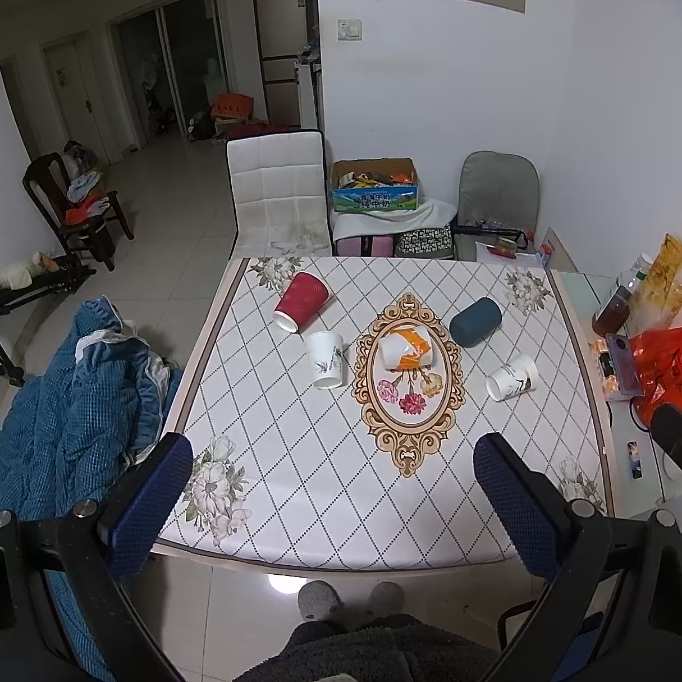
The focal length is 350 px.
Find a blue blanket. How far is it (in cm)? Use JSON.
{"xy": [71, 413], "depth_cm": 81.9}
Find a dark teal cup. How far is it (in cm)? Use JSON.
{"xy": [476, 321], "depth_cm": 63.5}
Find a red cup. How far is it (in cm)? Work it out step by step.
Pixel: (302, 302)
Edge pixels: (284, 291), (316, 315)
Size in pixels = √((316 − 284)² + (315 − 291)²) = 40 px
True size ≈ 8.1 cm
Depth = focal length × true size ÷ size in pixels = 350 × 8.1 ÷ 40 = 70.9 cm
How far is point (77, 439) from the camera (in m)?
0.786
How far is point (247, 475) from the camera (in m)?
0.522
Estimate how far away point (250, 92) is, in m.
3.178
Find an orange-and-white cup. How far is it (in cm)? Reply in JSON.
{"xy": [406, 348], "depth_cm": 59.3}
